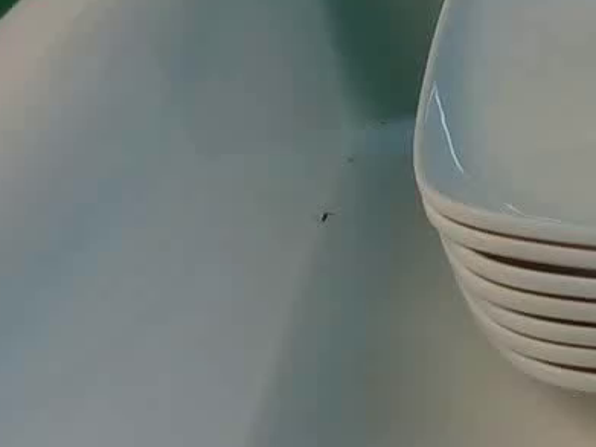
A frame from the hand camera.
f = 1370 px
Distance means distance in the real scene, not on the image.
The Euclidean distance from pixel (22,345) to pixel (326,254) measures 23.9 centimetres.
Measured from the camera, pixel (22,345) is 29.9 centimetres away.
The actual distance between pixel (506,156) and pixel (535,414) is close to 8.5 centimetres.
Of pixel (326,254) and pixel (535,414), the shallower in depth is pixel (535,414).
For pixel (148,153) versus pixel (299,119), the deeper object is pixel (299,119).
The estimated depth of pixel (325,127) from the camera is 58.3 centimetres.
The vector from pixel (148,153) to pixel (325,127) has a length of 20.3 centimetres.
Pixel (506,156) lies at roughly 44.0 centimetres from the camera.
